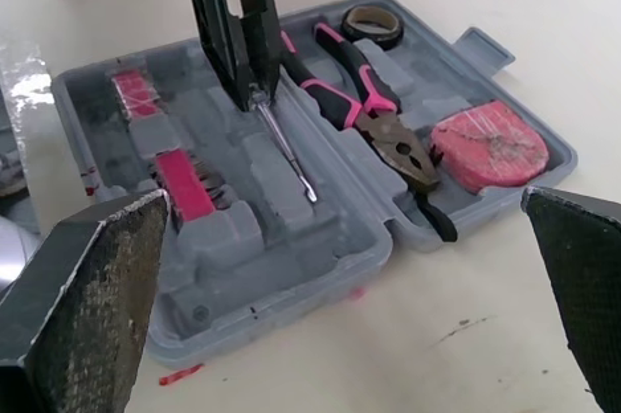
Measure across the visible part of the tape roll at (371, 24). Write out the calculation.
Physical span ≈ 4.3 cm
Opposite edges: (344, 17), (402, 33)
Apparent span = √((402 - 344)² + (33 - 17)²) = 60 px
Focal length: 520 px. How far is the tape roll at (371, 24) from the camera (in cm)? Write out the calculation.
Distance from the camera = focal length × physical span / apparent span = 520 × 4.3 / 60 = 37.3 cm
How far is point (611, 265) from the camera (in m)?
0.075
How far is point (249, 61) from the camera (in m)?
0.288
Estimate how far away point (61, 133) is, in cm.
30.3
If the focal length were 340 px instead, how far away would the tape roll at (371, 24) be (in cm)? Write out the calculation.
Distance from the camera = focal length × physical span / apparent span = 340 × 4.3 / 60 = 24.4 cm
